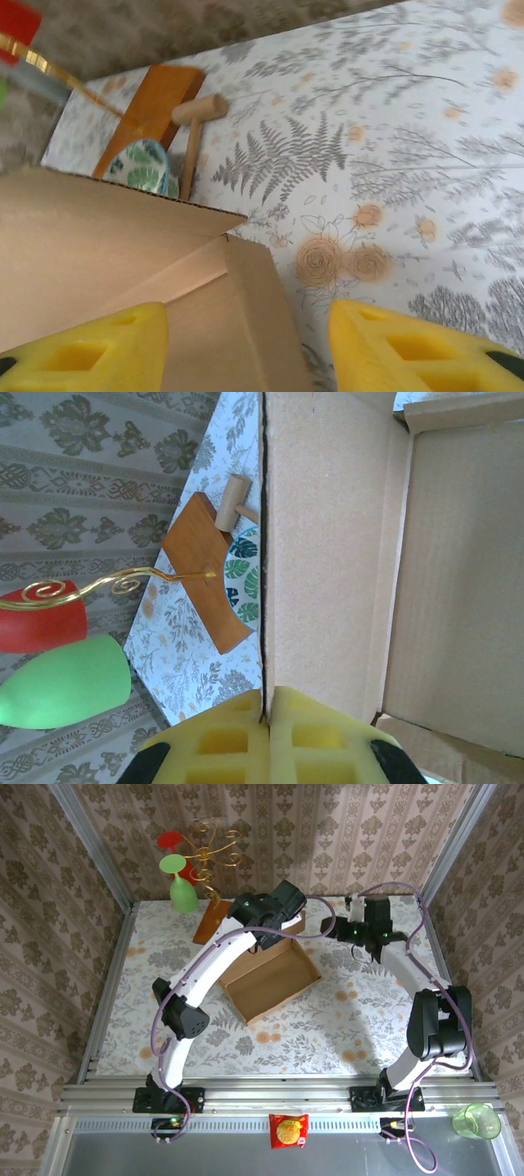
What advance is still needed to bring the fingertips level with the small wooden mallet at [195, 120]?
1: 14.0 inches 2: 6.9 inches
1: 14.0 inches

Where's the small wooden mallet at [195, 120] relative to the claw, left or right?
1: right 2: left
2: left

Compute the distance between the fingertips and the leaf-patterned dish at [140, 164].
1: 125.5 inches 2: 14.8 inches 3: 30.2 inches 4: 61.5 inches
2: 14.8 inches

